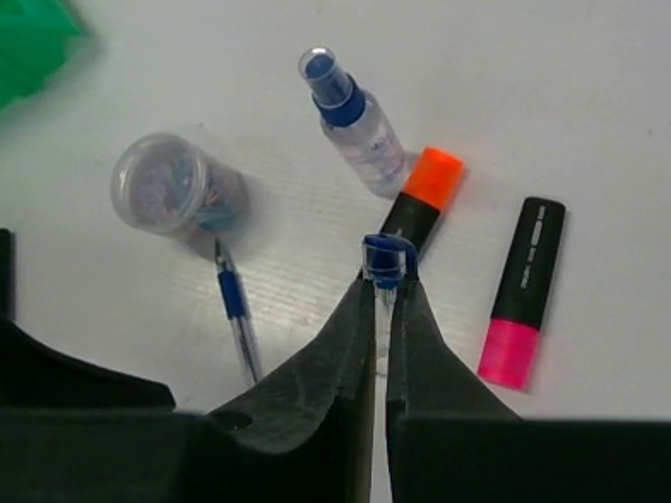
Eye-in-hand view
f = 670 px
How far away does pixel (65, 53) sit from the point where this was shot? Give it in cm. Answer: 51.2 cm from the camera.
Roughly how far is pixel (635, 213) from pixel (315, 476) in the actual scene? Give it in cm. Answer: About 34.9 cm, straight-line.
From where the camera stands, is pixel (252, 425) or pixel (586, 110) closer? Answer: Going with pixel (252, 425).
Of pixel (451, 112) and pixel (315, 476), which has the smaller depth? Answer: The nearer one is pixel (315, 476).
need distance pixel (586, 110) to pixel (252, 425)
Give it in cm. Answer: Around 35.7 cm, point to point.
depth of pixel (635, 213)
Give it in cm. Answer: I'd estimate 35.6 cm.
